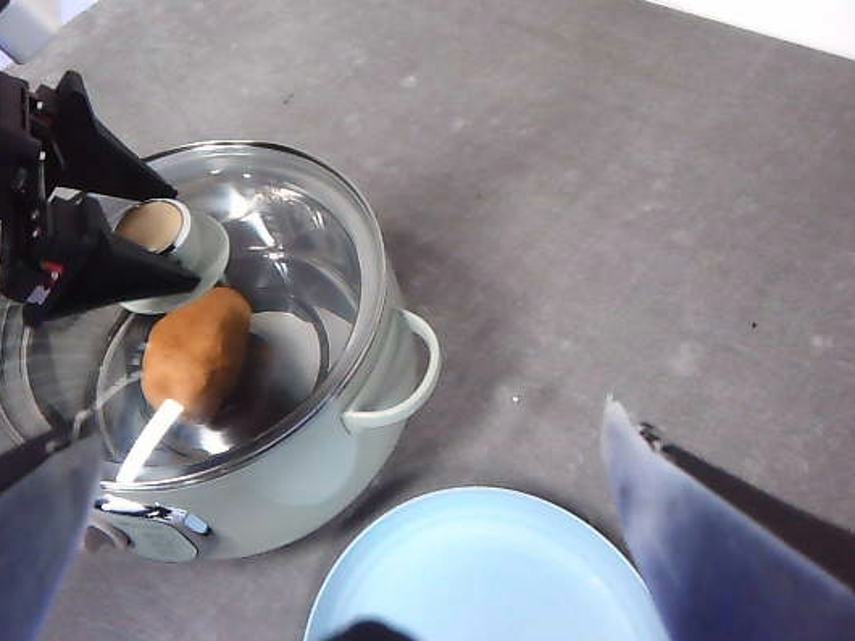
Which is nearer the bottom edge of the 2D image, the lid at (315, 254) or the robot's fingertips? The robot's fingertips.
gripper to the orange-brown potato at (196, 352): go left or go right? left
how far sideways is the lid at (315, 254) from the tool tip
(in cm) 2.8 left
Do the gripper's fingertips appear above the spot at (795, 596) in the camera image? Yes.
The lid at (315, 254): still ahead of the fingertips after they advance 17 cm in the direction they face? Yes.
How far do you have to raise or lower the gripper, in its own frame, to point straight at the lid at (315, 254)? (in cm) 8.0 down
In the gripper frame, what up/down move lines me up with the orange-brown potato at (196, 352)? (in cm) 11.8 down
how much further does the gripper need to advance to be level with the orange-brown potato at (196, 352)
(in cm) 27.6
